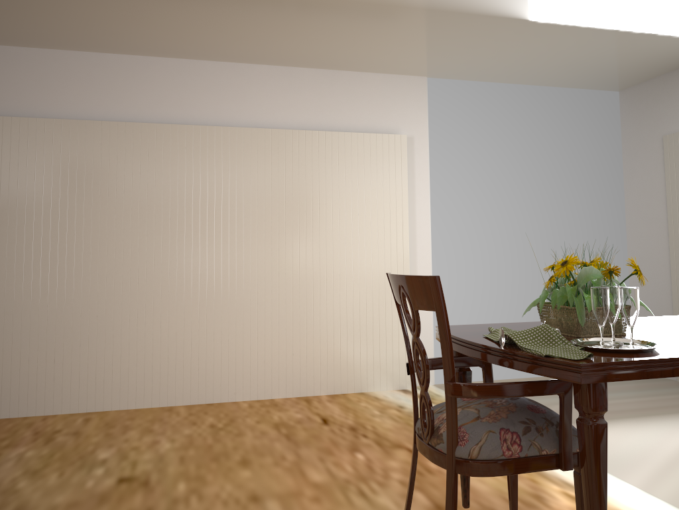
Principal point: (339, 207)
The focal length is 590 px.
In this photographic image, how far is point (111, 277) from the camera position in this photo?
3963 mm

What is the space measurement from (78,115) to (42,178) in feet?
1.64

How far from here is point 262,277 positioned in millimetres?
4224

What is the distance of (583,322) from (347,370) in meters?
2.94

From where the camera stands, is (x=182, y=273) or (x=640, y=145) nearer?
(x=182, y=273)

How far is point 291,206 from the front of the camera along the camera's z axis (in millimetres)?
4321

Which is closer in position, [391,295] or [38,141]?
[38,141]

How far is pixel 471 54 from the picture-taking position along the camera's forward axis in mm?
4249

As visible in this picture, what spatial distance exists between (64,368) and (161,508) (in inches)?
72.9

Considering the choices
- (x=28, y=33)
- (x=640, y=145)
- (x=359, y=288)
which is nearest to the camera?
(x=28, y=33)

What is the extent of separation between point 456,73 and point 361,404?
2.63m

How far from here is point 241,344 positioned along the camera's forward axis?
13.6ft

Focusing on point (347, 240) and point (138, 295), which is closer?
point (138, 295)

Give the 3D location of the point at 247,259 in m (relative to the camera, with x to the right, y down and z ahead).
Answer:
(-0.66, 0.37, 4.21)

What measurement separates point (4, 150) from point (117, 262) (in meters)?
1.03

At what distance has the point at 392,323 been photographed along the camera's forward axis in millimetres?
4444

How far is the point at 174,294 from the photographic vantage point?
406 cm

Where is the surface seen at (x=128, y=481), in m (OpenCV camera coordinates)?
(-0.95, 1.23, 2.64)

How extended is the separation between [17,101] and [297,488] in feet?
10.3

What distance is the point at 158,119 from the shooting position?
420cm

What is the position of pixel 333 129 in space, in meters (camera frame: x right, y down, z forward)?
(-0.04, -0.61, 4.53)

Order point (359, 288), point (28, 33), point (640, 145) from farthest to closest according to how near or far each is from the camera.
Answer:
point (640, 145) > point (359, 288) > point (28, 33)

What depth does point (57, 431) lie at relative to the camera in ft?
11.3
